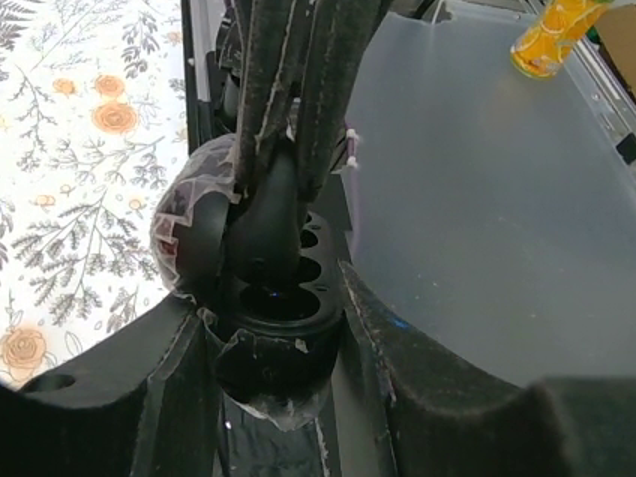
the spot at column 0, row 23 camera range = 52.6 centimetres.
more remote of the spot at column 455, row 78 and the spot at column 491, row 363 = The spot at column 455, row 78.
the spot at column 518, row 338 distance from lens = 50.7 centimetres.
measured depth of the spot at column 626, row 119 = 75.5 centimetres.
